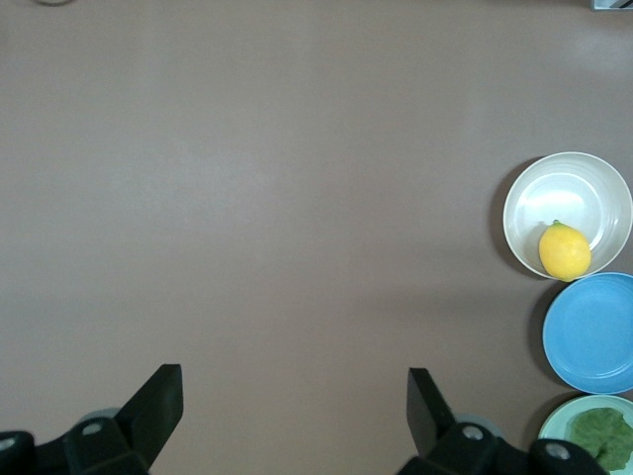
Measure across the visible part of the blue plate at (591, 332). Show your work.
Physical size ≈ 19.0 cm
Edge pixels: (587, 276), (587, 392)
Size in pixels = 392 − 276 = 116 px
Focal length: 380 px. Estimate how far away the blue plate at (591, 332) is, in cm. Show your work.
Depth = focal length × physical size / size in pixels = 380 × 19.0 / 116 = 62.2 cm
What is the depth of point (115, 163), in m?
0.620
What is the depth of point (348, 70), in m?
0.602
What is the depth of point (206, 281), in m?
0.632
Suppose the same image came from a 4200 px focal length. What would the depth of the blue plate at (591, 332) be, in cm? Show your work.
Depth = focal length × physical size / size in pixels = 4200 × 19.0 / 116 = 687.9 cm
